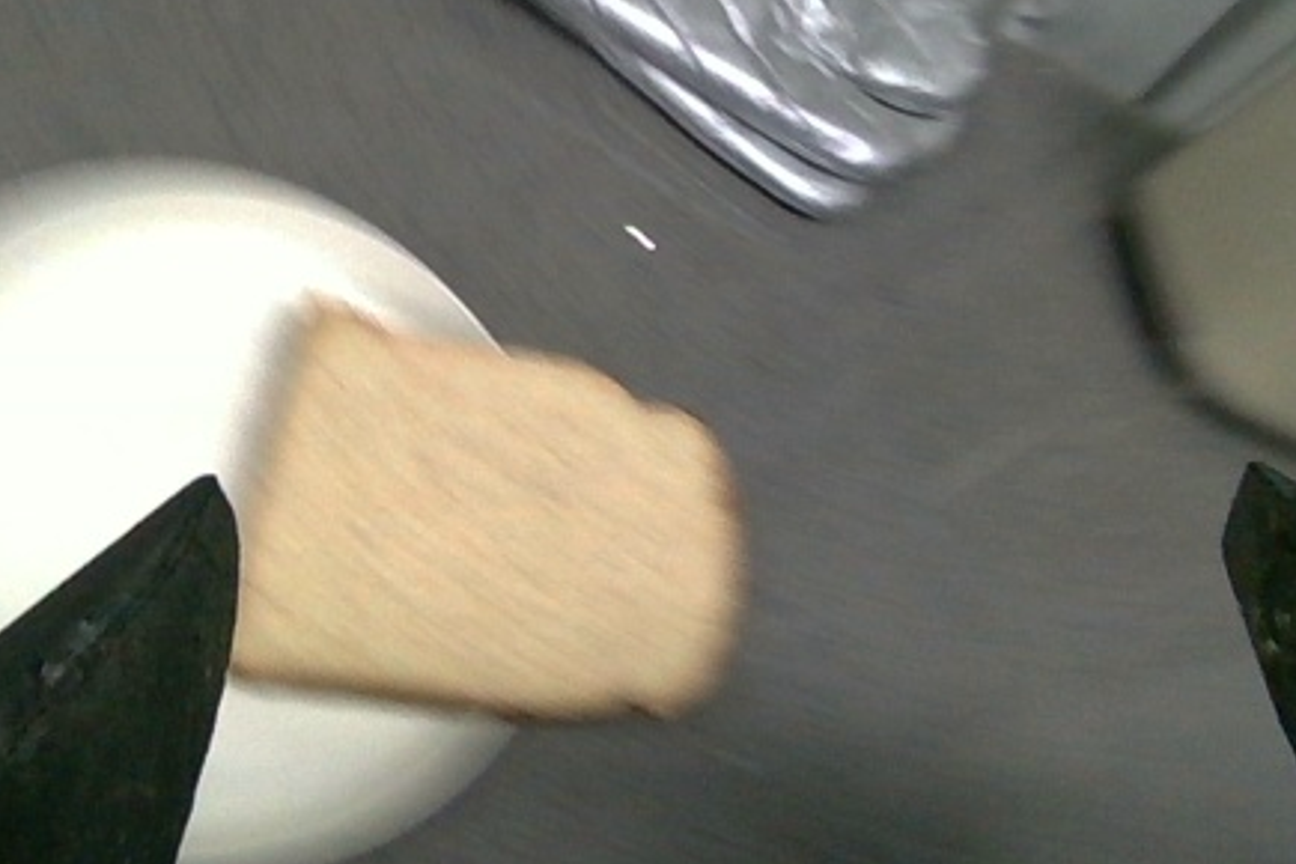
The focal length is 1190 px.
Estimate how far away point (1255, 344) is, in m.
0.545
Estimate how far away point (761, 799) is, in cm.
35.3
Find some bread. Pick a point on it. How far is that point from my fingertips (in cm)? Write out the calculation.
Where the fingertips would meet: pixel (711, 539), depth ≈ 10.2 cm
Bread: pixel (487, 525), depth ≈ 32.4 cm
Ahead = object depth − fingertip depth = 32.4 − 10.2 = 22.2 cm
Right of the fingertips ≈ -4.2 cm
Down from the fingertips ≈ 4.3 cm
Total distance = √(ahead² + right² + down²) = √(22.2² + (-4.2)² + 4.3²) = 23.0 cm
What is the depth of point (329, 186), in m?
0.393
